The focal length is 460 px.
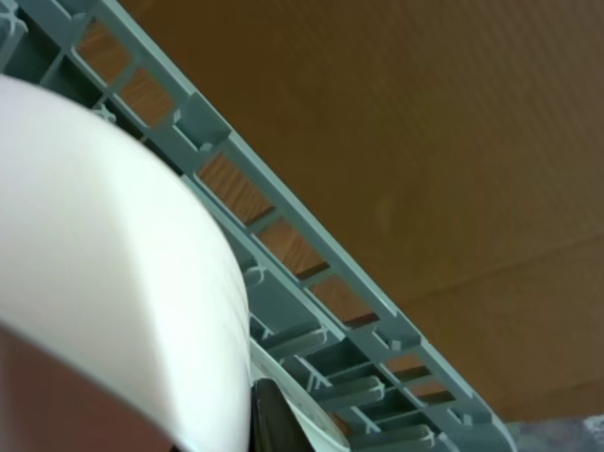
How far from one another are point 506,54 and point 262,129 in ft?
0.638

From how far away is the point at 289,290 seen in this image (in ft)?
0.909

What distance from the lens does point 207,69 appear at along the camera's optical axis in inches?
15.58

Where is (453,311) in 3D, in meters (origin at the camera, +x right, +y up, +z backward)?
(0.150, -0.086, -0.488)

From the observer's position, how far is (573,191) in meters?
0.393

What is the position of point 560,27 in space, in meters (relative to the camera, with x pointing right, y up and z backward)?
(0.168, 0.131, -0.330)

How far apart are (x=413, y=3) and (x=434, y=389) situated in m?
0.273

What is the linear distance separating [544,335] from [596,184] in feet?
0.551

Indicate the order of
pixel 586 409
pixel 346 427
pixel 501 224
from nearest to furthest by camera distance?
pixel 346 427, pixel 501 224, pixel 586 409

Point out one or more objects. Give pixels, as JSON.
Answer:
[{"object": "bowl", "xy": [3, 264]}]

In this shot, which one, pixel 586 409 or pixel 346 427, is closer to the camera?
pixel 346 427

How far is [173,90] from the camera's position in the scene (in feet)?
0.730

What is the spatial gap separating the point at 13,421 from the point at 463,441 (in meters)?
0.336

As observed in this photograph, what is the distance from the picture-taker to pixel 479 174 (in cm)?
40.2

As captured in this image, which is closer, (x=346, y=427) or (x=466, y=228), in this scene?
(x=346, y=427)

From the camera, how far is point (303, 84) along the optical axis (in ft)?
1.275

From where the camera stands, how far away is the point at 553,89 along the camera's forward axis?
1.156 feet

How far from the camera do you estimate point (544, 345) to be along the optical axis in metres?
0.487
